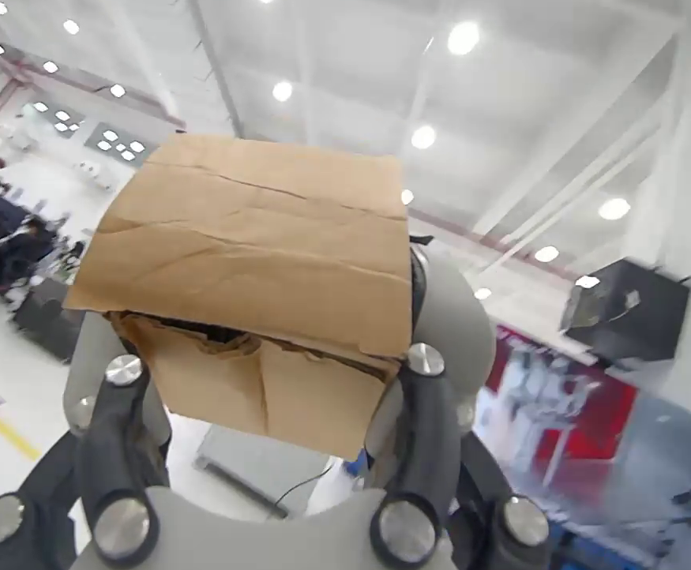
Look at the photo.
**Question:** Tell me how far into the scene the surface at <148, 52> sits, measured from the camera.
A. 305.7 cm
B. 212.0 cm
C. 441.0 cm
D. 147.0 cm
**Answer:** C. 441.0 cm

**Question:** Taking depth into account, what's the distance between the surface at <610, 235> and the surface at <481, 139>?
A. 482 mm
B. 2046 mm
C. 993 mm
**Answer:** B. 2046 mm

